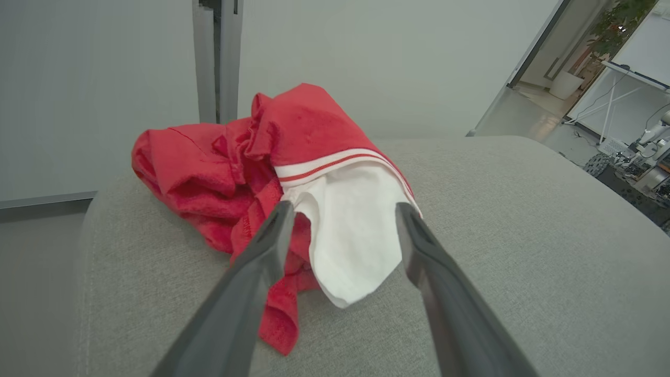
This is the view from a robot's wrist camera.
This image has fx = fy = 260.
The camera is separated from the white panel @ (355, 245) by 17.3 centimeters.
By my estimate, point (283, 20) is 50.7 centimeters from the camera.
Along the camera's viewing axis, point (530, 104) is 328.3 centimeters out.
Point (330, 52) has a depth from the camera of 59.5 centimeters.
